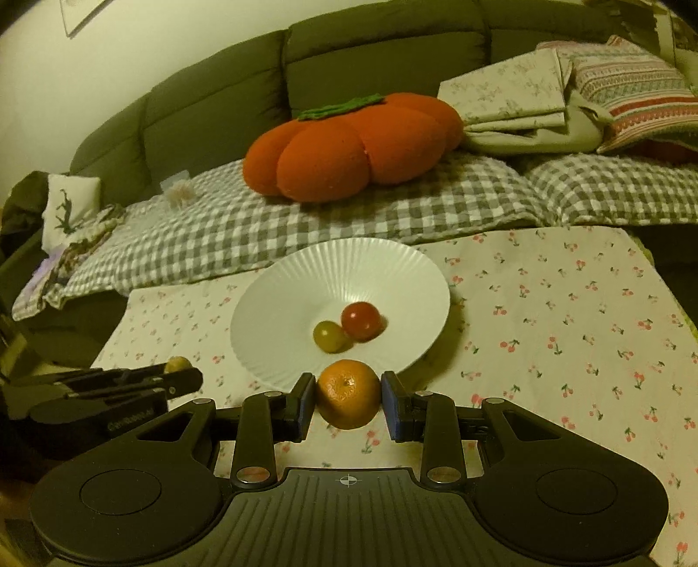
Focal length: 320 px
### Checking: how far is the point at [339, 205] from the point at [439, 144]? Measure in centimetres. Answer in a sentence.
A string stretched from the point at [339, 205] to the point at [439, 144] would measure 16.2 cm.

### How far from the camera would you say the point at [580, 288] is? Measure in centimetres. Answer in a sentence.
The camera sees the point at [580, 288] at a depth of 27.8 cm.

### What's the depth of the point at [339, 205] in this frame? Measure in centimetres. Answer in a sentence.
The estimated depth of the point at [339, 205] from the camera is 44.1 cm.

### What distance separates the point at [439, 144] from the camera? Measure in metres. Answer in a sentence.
The distance between the lens and the point at [439, 144] is 0.384 m.

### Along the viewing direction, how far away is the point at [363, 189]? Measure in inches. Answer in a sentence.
The point at [363, 189] is at a depth of 16.2 in.

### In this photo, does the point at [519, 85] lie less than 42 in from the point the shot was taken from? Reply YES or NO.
YES

